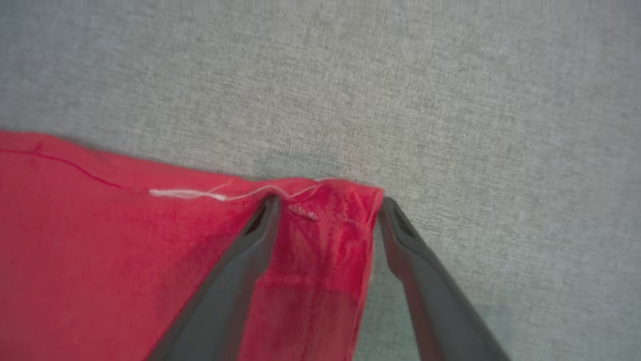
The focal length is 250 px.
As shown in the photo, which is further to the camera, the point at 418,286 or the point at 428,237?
the point at 428,237

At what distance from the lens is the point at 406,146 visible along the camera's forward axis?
0.335 feet

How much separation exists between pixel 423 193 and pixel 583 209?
0.077m

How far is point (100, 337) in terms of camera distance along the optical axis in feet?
0.305

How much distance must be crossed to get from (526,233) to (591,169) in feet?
0.146

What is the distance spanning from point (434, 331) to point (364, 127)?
0.239 ft

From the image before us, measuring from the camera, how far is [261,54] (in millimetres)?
100

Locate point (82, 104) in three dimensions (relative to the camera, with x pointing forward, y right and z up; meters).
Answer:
(0.096, -0.097, 0.031)

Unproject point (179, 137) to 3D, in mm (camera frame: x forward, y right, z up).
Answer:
(98, -56, 17)

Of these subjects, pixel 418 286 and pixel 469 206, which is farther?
pixel 469 206

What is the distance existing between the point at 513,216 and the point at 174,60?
0.157 metres

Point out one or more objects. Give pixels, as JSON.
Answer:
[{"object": "loose white thread", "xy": [190, 193]}]

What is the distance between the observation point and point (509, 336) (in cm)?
10.5

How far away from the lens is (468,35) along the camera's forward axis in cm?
10.5

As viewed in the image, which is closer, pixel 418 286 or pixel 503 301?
pixel 418 286

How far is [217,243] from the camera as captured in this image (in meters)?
0.095

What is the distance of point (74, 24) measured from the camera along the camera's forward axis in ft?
0.319

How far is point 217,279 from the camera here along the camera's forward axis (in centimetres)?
6.5
